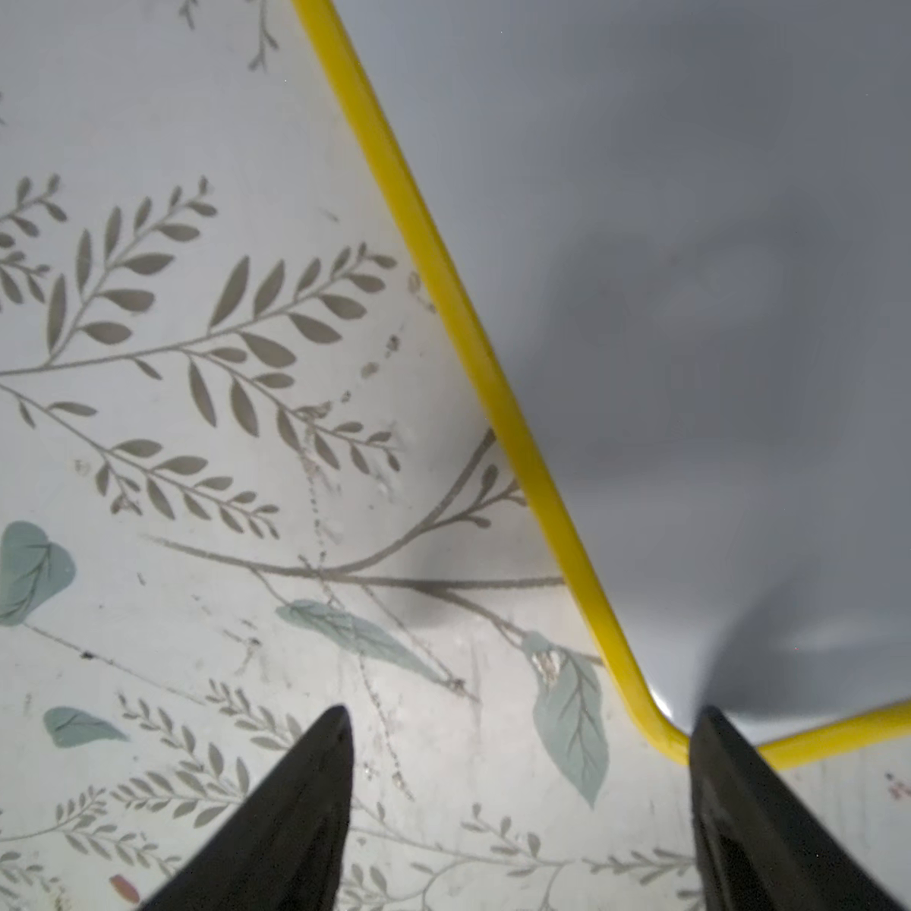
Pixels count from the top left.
<question>lateral offset of the whiteboard at <865, 257> from the gripper fingers?
(1) left 5.2 centimeters
(2) right 5.2 centimeters</question>
<answer>2</answer>
<question>In the end effector's frame, what's the up/down move from the current aim to the whiteboard at <865, 257>?
(1) down 7.7 centimeters
(2) up 7.7 centimeters</question>
<answer>2</answer>
<question>How far is it, along the gripper's heading, from the fingertips to the whiteboard at <865, 257>?</question>
<answer>2.0 centimeters</answer>
